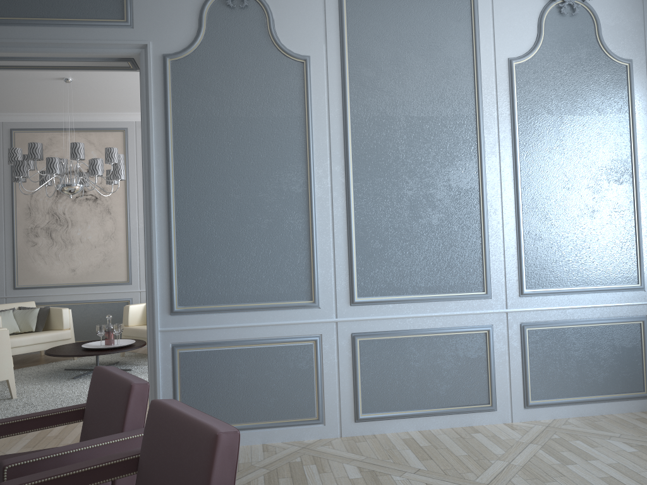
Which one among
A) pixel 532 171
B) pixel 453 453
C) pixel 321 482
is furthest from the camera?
pixel 532 171

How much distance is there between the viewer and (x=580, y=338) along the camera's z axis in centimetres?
339

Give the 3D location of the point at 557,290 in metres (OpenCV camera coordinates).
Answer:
(1.41, 0.35, 3.37)

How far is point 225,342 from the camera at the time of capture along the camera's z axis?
3106 mm

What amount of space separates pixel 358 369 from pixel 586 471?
122 centimetres

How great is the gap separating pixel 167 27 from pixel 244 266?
55.0 inches

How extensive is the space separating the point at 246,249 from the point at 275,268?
0.65 ft

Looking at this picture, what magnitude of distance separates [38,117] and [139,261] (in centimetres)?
202

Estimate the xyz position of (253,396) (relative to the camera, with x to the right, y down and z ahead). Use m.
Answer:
(-0.39, 0.91, 3.11)

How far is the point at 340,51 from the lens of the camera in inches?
128

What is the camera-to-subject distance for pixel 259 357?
3.12 metres

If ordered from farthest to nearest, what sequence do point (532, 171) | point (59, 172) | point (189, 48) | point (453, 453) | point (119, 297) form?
point (119, 297) → point (59, 172) → point (532, 171) → point (189, 48) → point (453, 453)

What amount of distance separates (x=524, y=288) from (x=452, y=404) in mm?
807

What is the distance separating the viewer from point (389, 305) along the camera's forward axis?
3.24m

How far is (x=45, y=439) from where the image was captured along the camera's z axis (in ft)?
10.9

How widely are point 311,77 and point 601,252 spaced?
205 centimetres

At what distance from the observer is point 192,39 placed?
3.13 meters

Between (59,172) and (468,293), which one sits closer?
(468,293)

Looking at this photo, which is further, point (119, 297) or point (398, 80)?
point (119, 297)

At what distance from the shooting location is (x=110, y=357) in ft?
19.5

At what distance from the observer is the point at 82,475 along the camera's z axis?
1606 millimetres

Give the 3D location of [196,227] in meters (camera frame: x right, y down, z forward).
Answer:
(-0.70, -0.03, 3.10)
